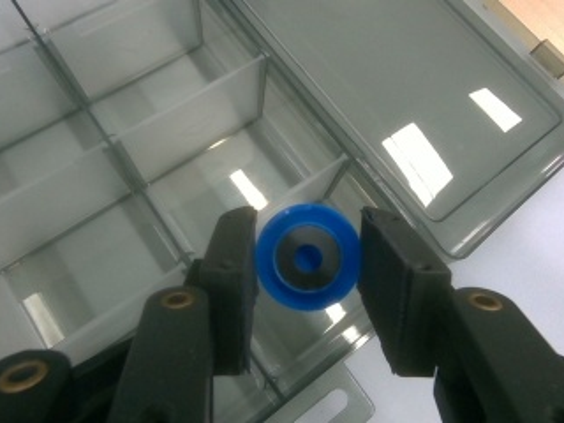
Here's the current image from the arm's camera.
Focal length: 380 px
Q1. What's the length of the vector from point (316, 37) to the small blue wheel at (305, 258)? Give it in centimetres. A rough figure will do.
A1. Roughly 14cm.

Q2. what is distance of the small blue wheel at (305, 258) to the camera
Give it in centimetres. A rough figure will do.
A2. Roughly 9cm.

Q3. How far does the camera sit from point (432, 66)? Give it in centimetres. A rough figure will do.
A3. Roughly 19cm.

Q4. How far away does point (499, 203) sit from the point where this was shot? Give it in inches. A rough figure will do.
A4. Roughly 7in.

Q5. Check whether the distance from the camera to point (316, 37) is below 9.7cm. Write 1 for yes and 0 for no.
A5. 0

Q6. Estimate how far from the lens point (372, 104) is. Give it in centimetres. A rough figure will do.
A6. Roughly 18cm.

